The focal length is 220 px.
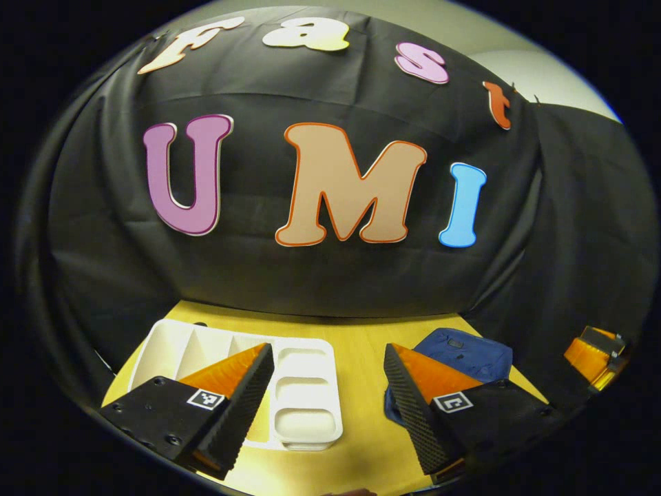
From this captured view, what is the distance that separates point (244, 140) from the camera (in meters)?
0.388

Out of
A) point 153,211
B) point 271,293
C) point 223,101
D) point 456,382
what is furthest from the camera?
point 271,293

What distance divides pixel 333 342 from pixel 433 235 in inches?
18.29

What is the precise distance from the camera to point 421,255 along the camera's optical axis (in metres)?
0.616

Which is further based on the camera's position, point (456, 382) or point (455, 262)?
point (455, 262)

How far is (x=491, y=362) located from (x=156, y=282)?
1.088 m

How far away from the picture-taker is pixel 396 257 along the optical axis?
0.604m

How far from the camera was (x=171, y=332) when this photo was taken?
32.9 centimetres

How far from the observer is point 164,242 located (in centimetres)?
48.0

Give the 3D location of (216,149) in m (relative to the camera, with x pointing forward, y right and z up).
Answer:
(0.346, -0.220, 0.217)

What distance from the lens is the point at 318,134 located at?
401mm

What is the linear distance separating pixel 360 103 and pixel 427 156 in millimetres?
223

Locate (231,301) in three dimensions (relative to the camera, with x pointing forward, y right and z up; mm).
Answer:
(623, -310, -188)

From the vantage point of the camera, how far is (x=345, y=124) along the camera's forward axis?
1.337 ft

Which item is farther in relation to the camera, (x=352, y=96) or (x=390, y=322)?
(x=390, y=322)

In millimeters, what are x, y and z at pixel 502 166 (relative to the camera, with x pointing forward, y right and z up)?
(516, 565, 311)

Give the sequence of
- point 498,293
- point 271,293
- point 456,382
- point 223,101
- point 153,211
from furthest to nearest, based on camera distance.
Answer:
point 498,293, point 271,293, point 153,211, point 223,101, point 456,382

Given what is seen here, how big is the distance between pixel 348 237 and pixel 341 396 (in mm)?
445

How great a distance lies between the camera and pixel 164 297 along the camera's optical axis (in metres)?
0.601

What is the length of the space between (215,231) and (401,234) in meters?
0.474

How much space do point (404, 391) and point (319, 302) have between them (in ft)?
1.872

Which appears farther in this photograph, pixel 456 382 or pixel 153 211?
pixel 153 211

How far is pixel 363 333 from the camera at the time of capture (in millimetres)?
663
